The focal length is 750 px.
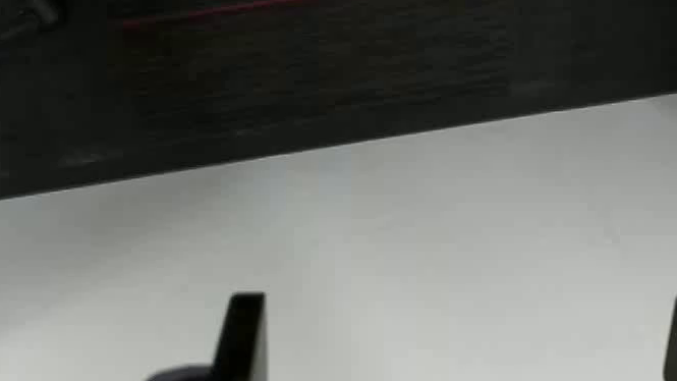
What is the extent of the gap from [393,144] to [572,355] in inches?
18.94

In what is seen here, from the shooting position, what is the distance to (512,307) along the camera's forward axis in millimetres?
730

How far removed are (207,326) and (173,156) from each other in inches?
21.14

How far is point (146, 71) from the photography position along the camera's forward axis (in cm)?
117.1

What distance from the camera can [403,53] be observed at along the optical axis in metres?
1.201

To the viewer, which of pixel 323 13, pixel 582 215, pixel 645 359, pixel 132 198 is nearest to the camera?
pixel 645 359

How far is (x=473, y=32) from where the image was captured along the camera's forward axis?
3.938 ft

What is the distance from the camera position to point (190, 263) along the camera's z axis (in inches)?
33.60

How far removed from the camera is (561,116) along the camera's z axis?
1100 mm

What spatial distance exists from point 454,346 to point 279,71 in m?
0.636

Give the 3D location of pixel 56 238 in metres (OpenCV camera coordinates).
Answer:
(-0.355, 0.061, 0.930)

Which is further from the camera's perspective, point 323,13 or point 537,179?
point 323,13

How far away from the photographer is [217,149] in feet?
4.043

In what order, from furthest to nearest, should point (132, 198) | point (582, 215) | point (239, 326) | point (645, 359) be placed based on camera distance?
point (132, 198), point (582, 215), point (645, 359), point (239, 326)

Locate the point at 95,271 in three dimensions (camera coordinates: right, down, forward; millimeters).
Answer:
(-282, 94, 856)

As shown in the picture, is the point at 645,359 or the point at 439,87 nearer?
the point at 645,359

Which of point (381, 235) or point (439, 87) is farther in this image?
point (439, 87)

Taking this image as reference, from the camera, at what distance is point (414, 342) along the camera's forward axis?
69.9cm

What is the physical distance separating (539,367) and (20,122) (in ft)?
2.958

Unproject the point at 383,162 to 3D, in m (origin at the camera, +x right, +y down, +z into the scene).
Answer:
(0.061, -0.038, 1.030)

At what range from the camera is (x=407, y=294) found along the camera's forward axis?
0.763 m

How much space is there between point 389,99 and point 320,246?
43.9 centimetres

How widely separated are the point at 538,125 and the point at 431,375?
0.535 m
